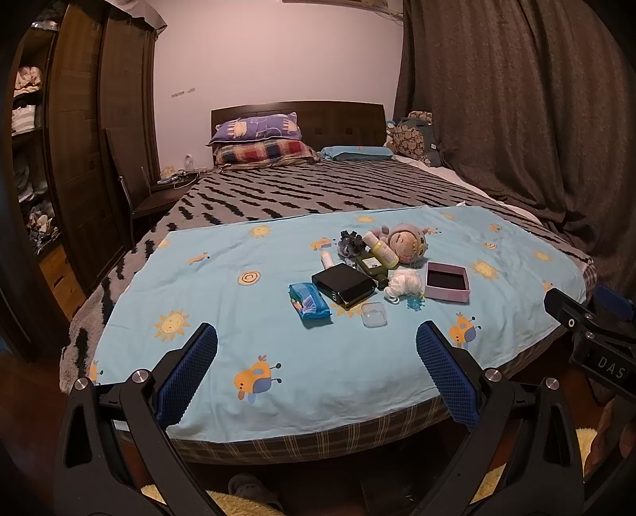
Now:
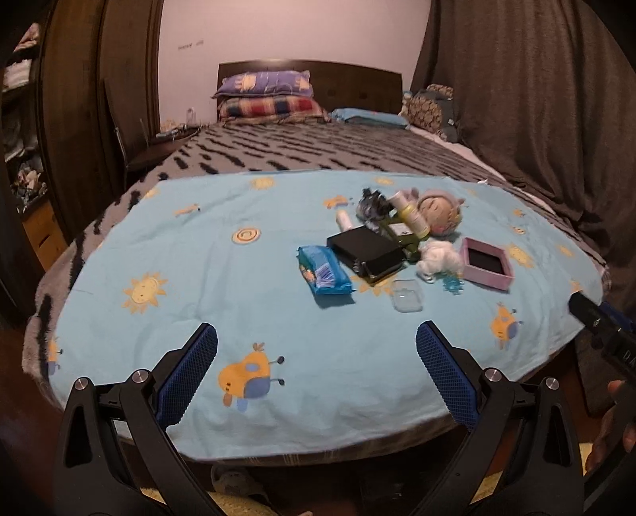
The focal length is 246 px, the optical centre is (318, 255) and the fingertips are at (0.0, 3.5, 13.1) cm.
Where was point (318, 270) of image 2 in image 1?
[304, 301]
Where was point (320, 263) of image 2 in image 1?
[305, 296]
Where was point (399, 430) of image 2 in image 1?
[374, 417]
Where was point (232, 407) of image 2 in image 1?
[244, 400]
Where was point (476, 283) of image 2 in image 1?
[437, 299]
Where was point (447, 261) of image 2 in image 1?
[408, 285]
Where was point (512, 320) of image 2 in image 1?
[471, 326]
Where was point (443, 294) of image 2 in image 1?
[406, 311]
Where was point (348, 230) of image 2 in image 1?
[329, 267]
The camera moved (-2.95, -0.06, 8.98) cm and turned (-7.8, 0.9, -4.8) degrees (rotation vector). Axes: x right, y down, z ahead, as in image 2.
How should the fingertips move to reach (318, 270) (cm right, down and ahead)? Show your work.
Same point in image 1: (304, 301)
Lens distortion: small
Corrected for the turn = (304, 301) rotated by (7.8, -0.9, 4.8) degrees = (298, 266)
Disparity in x = 298 - 318 = -20 px
Pixels from centre = 298 - 318 = -20 px
Depth = (focal length * move right - pixels from centre * move ahead) / disparity = (246 * (-2.95) - (-20) * 8.98) / (-20) = (-725.7 - (-179.6)) / (-20) = -546.1 / (-20) = 27.3 cm
Right of the camera = (x - centre x) * depth / focal length = (318 - 318) * 27.3 / 246 = 0.0 cm
Down from the camera = (y - centre y) * depth / focal length = (270 - 255) * 27.3 / 246 = 1.7 cm
Offset = (right, down, depth) - fingertips = (0.0, 1.7, 27.3) - (0.0, 3.5, 13.1) = (0.0, -1.8, 14.2) cm
Would closing now pinch that exact spot? no
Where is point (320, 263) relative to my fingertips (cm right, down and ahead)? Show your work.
Same point in image 1: (305, 296)
Lens distortion: small
Corrected for the turn = (305, 296) rotated by (7.8, -0.9, 4.8) degrees = (299, 261)
Disparity in x = 299 - 320 = -21 px
Pixels from centre = 299 - 318 = -19 px
Depth = (focal length * move right - pixels from centre * move ahead) / disparity = (246 * (-2.95) - (-19) * 8.98) / (-21) = (-725.7 - (-170.62)) / (-21) = -555.08 / (-21) = 26.4 cm
Right of the camera = (x - centre x) * depth / focal length = (320 - 318) * 26.4 / 246 = 0.2 cm
Down from the camera = (y - centre y) * depth / focal length = (263 - 255) * 26.4 / 246 = 0.9 cm
Offset = (right, down, depth) - fingertips = (0.2, 0.9, 26.4) - (0.0, 3.5, 13.1) = (0.2, -2.6, 13.3) cm
Would closing now pinch that exact spot? no
